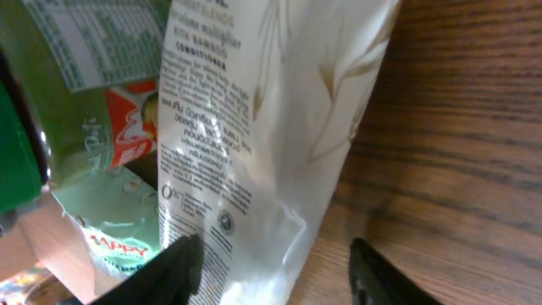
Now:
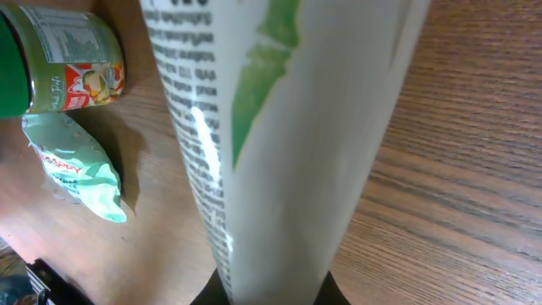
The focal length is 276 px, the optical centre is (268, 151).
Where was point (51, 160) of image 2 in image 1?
[99, 240]
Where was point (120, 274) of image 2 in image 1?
out of view
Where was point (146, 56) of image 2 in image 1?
hidden
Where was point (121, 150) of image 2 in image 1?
hidden
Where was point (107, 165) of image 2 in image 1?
hidden
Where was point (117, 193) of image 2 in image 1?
hidden
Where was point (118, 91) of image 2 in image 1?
hidden
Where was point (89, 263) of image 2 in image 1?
out of view
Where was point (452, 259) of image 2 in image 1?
out of view
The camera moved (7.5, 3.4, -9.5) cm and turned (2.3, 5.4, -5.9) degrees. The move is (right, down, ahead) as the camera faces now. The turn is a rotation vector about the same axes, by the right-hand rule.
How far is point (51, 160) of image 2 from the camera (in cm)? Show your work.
Match in image 1: (99, 240)
Lens distortion: small
Without the rotation = (99, 240) rotated by (-2.3, -5.4, 5.9) degrees = (49, 238)
Shift in y = 238 − 160 = 78 px
Pixels from centre = 238 − 151 = 87 px
Depth = (focal length × move down − pixels from centre × move ahead) ÷ shift = (276 × 3.4 − 87 × (-9.5)) ÷ 78 = (938.4 − (-826.5)) ÷ 78 = 1764.9 ÷ 78 = 22.6 cm
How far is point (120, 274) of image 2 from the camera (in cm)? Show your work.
Match in image 1: out of view, so can't triangulate
Depth by eye ≈ 32.2 cm
